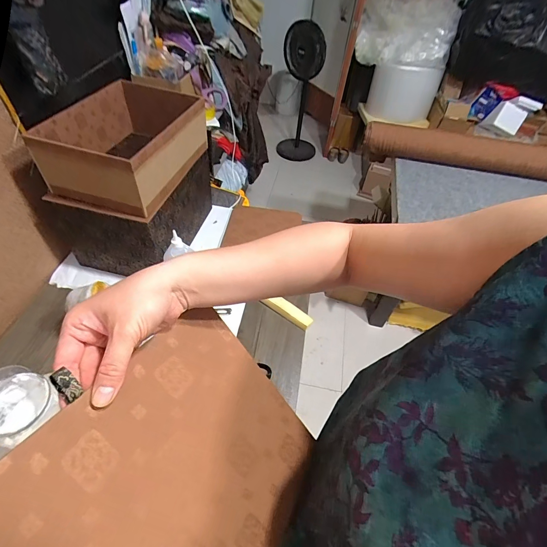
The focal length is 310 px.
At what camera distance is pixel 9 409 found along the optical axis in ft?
1.879

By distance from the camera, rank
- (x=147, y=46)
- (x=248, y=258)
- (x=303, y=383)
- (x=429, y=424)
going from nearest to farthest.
(x=429, y=424) < (x=248, y=258) < (x=147, y=46) < (x=303, y=383)

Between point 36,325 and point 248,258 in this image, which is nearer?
point 248,258

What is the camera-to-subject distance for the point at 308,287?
370mm

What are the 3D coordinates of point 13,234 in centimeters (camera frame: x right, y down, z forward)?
(-61.3, -9.2, 74.0)

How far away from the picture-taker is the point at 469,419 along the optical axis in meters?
0.187

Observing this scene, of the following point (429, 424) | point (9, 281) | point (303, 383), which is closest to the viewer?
point (429, 424)

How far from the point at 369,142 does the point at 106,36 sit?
111.7 cm

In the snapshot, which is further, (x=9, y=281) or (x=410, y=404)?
(x=9, y=281)

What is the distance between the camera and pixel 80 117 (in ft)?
2.422

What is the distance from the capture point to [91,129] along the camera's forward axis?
0.773 metres

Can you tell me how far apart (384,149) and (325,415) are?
1264mm

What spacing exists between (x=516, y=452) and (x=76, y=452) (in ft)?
0.927

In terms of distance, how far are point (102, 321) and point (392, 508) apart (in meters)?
0.257

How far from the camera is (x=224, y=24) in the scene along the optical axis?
4.664 ft

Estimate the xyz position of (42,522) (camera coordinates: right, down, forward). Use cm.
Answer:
(-15.2, 16.4, 20.7)

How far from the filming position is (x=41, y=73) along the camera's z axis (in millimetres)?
797

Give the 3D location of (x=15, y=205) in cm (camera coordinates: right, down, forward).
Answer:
(-60.1, -15.8, 73.4)

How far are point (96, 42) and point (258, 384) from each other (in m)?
1.317

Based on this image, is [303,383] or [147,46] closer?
[147,46]

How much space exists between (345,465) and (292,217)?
0.912 metres

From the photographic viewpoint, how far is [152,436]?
0.273 meters

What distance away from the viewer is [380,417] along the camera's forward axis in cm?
23.1
